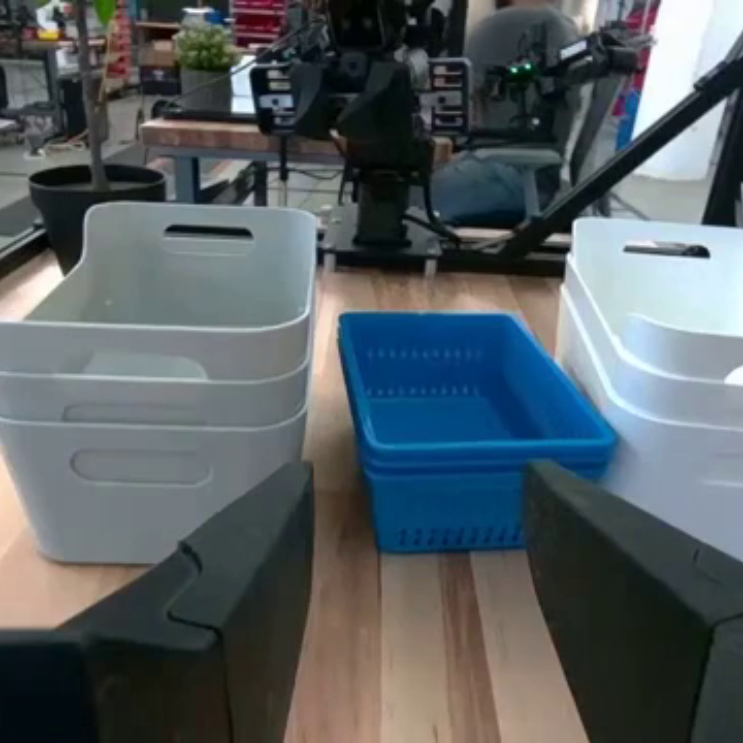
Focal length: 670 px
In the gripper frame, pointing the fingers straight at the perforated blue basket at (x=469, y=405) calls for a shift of 5.9 cm right and 12.0 cm down.
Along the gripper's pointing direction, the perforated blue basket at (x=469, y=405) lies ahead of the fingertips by 33.0 cm.
